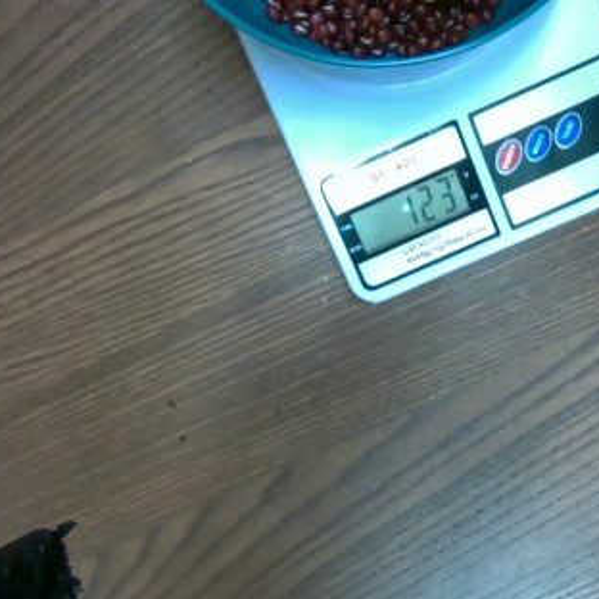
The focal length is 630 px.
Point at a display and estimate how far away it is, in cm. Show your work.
Pixel: (425, 204)
Edges: (359, 233), (461, 190)
Span in pixels = √((461 - 359)² + (233 - 190)²) = 111 px
Physical span ≈ 5.1 cm
Distance from the camera = focal length · physical span / span in pixels = 630 · 5.1 / 111 = 28.9 cm
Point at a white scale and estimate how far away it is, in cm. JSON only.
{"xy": [463, 150], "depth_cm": 28.2}
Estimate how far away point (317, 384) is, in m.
0.32
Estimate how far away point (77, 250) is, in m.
0.31
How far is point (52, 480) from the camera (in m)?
0.33
